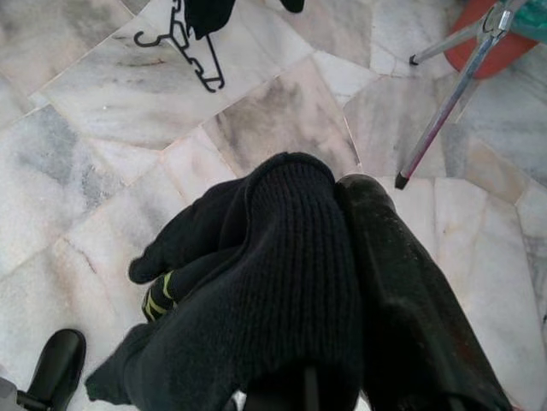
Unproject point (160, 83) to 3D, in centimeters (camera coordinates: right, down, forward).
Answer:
(-26.4, -27.3, 80.5)

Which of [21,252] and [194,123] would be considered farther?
[194,123]

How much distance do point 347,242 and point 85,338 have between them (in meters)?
0.688

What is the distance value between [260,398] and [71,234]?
27.94 inches

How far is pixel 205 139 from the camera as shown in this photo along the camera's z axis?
2.550 ft

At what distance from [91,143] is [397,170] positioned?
702mm

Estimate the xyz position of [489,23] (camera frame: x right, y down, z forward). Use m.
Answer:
(0.393, -0.320, 0.625)

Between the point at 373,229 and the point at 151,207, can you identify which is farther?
the point at 151,207

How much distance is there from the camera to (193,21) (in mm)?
701

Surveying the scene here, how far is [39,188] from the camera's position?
2.224ft

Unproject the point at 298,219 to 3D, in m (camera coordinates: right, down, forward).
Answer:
(0.005, 0.004, 0.064)

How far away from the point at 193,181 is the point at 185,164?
42 millimetres

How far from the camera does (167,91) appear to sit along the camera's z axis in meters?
0.802

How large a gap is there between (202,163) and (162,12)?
43.5 cm

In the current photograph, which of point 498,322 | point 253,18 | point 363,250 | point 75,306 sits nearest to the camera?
point 363,250

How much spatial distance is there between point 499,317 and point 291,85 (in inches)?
28.80

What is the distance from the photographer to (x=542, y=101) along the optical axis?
3.364 ft

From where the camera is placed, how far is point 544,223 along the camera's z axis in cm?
88.2

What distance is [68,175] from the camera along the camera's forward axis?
2.284 feet

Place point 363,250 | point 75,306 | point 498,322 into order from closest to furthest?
point 363,250, point 75,306, point 498,322

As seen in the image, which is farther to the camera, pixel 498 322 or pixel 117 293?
pixel 498 322

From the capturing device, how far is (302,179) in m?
0.074

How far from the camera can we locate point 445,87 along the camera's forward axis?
0.973 metres
